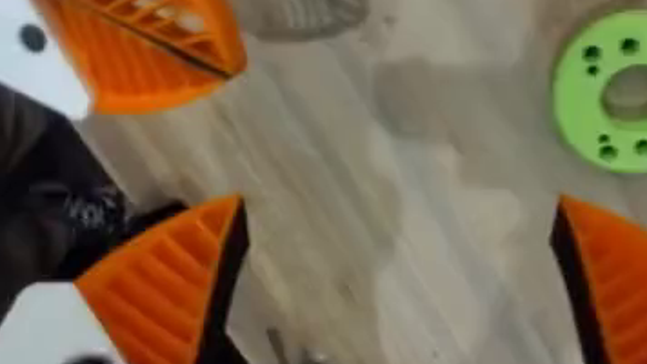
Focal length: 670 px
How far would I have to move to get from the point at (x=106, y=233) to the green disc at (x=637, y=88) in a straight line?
About 1.373 m apart.
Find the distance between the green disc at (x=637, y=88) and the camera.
Its depth is about 0.358 m.
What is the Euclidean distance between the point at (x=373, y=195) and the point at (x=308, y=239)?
Roughly 0.061 m.
